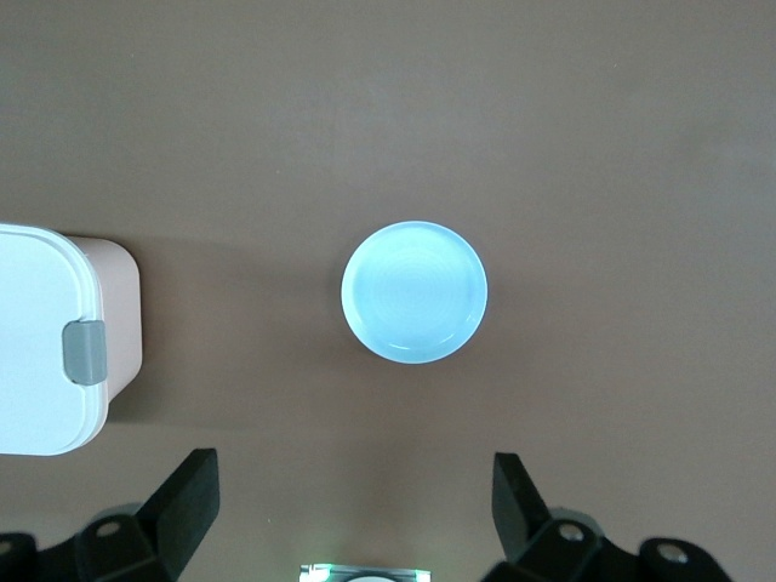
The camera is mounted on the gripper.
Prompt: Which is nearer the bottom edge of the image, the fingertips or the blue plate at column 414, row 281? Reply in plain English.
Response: The fingertips are nearer the bottom of the image than the blue plate at column 414, row 281.

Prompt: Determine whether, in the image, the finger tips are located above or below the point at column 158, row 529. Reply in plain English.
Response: In the image, the finger tips are above the point at column 158, row 529.

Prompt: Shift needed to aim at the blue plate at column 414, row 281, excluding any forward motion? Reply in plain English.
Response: Shift it 44 millimetres right and 23 millimetres up.

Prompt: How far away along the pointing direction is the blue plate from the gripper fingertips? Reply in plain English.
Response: Looks like 442 millimetres.

